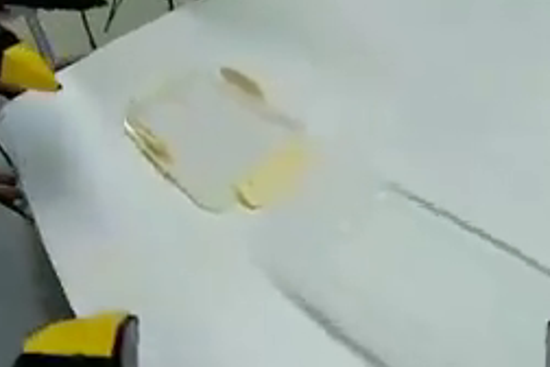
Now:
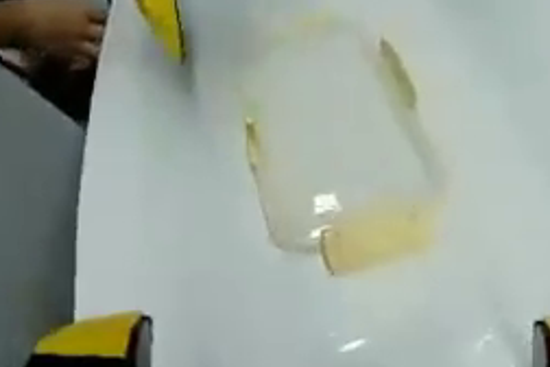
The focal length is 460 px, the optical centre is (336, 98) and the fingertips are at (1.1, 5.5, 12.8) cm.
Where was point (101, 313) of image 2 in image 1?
[87, 315]
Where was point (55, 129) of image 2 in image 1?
[8, 222]
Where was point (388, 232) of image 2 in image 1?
[280, 168]
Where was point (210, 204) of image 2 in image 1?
[148, 210]
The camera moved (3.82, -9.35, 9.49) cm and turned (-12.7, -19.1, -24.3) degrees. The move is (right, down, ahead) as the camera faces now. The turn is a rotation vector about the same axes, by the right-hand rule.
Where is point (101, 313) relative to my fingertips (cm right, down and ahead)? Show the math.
In image 1: (87, 315)
Lens distortion: too large to triangulate
Depth by eye ≈ 21.3 cm
Right of the camera ≈ -13.2 cm
Down from the camera ≈ 12.0 cm
From the fingertips = (right, down, depth) - fingertips = (-13.2, 12.0, 21.3) - (1.1, 5.5, 12.8) = (-14.3, 6.5, 8.5) cm
Would the fingertips close on that exact spot? no
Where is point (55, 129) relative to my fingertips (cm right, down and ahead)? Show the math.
In image 1: (8, 222)
Lens distortion: too large to triangulate
Depth by eye ≈ 28.7 cm
Right of the camera ≈ -20.3 cm
Down from the camera ≈ 2.2 cm
From the fingertips = (right, down, depth) - fingertips = (-20.3, 2.2, 28.7) - (1.1, 5.5, 12.8) = (-21.4, -3.3, 15.9) cm
Would the fingertips close on that exact spot? no
